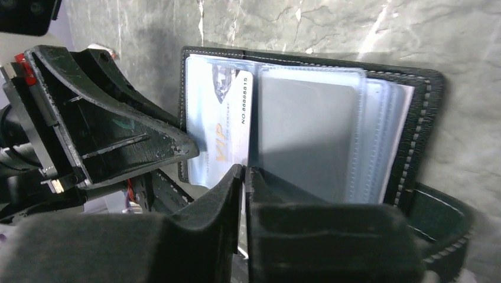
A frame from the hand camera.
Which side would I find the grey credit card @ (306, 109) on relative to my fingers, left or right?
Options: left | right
right
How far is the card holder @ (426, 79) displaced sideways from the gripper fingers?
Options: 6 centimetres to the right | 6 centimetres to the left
6 centimetres to the right
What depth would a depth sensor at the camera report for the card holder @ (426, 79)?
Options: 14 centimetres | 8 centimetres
8 centimetres
